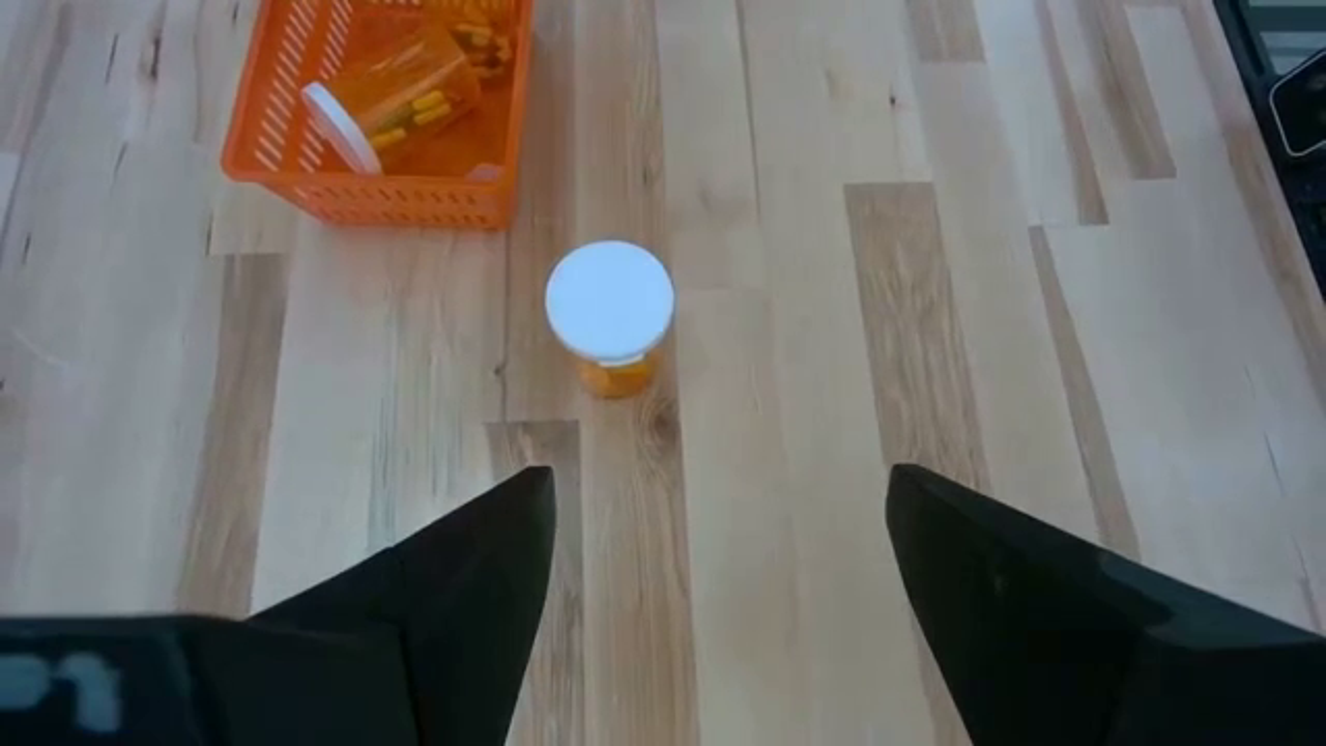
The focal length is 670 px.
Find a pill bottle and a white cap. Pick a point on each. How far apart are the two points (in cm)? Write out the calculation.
Pill bottle: pixel (402, 92), depth ≈ 31.1 cm
White cap: pixel (610, 301), depth ≈ 23.8 cm
Difference across the image ≈ 14.8 cm
Depth difference = 31.1 - 23.8 = 7.3 cm
Distance = √(difference across the image² + depth difference²) = √(14.8² + 7.3²) = 16.5 cm
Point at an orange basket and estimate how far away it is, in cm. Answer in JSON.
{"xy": [311, 32], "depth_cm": 30.4}
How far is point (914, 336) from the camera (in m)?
0.31
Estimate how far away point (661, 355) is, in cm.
30.3
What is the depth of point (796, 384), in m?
0.30
